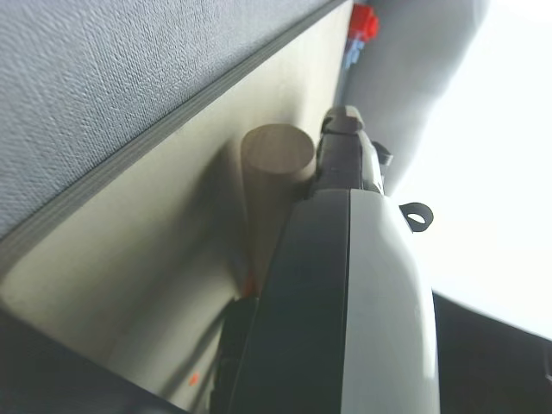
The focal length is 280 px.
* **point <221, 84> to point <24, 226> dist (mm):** 65
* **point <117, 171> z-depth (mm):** 65
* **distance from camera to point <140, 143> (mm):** 70
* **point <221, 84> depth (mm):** 91
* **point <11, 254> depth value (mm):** 50
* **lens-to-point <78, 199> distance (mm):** 58
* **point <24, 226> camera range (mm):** 52
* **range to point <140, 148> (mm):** 69
